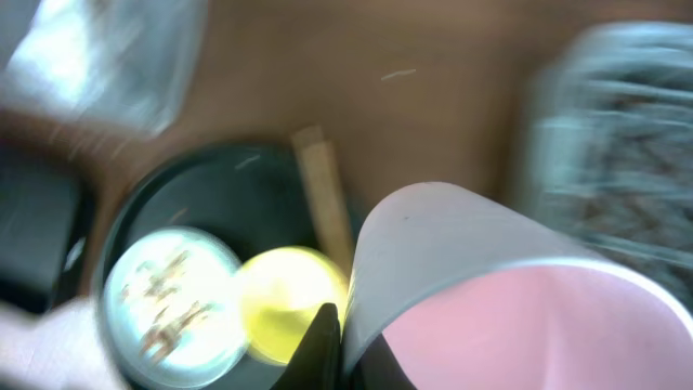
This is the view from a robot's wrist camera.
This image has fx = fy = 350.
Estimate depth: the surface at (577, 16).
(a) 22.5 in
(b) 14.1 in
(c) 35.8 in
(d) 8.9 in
b
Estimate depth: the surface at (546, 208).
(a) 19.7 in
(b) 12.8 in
b
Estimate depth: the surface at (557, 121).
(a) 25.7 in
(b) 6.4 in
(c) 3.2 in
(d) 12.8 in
d
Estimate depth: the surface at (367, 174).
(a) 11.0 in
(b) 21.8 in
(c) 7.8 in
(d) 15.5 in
d
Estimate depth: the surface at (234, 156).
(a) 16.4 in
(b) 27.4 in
a
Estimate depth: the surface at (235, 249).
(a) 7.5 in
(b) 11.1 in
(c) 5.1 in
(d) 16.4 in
d
